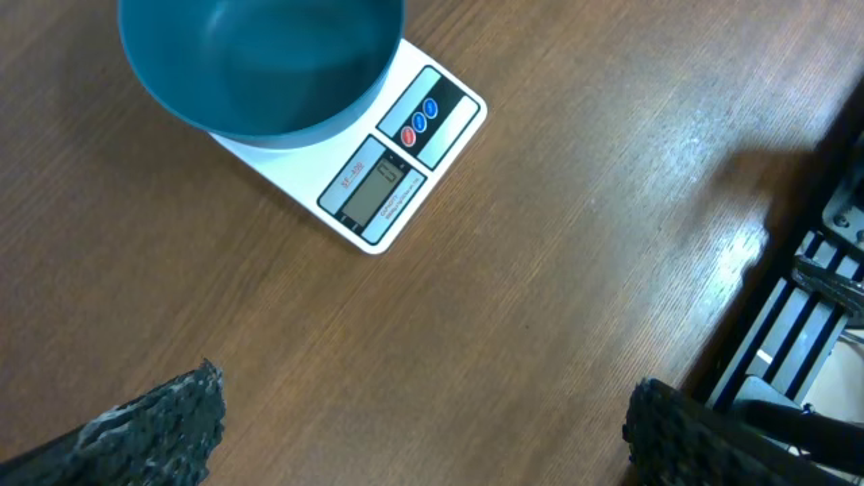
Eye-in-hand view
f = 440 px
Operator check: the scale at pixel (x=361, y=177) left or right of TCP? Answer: Left.
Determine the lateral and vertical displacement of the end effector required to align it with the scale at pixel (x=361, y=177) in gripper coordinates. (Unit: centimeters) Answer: 5.4 cm left; 2.9 cm down.
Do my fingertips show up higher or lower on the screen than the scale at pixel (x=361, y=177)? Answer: Lower.
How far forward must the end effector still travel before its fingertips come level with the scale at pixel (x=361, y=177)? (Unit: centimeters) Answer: 24.9 cm.
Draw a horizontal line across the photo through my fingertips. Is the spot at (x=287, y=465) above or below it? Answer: Below.
